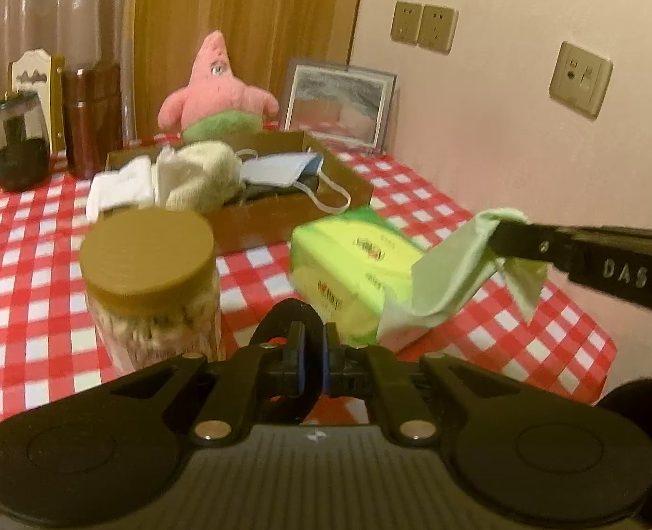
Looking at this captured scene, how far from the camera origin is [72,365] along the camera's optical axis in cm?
24.8

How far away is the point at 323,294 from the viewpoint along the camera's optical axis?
317 mm

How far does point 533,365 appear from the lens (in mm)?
329

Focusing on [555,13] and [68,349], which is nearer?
[68,349]

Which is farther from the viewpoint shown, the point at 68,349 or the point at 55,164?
the point at 55,164

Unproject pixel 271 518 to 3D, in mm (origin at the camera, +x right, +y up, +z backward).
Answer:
(-7, -36, -40)

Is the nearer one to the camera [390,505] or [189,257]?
[390,505]

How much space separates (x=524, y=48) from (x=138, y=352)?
599mm

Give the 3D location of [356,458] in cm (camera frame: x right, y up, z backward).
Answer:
(0.5, -3.3, -5.3)

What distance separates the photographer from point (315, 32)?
0.67 metres

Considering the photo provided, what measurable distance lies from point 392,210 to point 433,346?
0.853ft

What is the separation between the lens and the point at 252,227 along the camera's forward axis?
0.39 m

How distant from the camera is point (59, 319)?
0.28 metres

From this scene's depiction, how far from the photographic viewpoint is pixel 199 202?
0.37m

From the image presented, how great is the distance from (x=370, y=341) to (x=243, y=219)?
0.648ft

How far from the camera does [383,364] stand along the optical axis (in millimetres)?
89

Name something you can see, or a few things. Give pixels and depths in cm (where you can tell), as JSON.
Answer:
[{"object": "black loop-shaped band", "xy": [277, 323]}, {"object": "gold lid", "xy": [152, 285], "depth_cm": 17.5}, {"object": "light green cloth", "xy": [458, 272], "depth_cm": 17.2}, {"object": "green tissue pack", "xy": [352, 257], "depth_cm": 29.7}]

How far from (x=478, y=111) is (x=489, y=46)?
11.6cm
